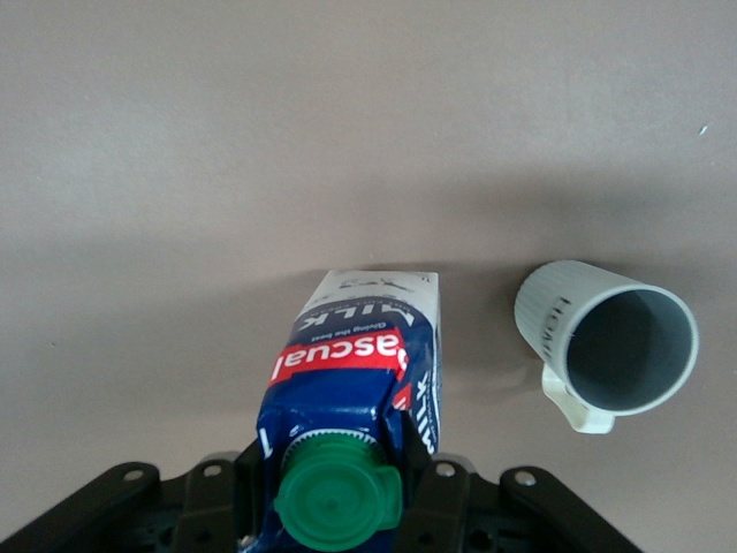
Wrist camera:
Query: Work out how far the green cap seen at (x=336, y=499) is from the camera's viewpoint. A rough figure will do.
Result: 12 cm
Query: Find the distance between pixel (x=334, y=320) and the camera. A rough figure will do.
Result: 17 cm
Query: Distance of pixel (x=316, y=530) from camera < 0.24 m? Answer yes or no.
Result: Yes
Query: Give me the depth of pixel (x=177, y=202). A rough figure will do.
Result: 34 cm
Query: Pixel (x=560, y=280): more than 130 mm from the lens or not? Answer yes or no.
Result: Yes
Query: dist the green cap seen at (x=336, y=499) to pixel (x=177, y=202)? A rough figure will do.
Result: 28 cm
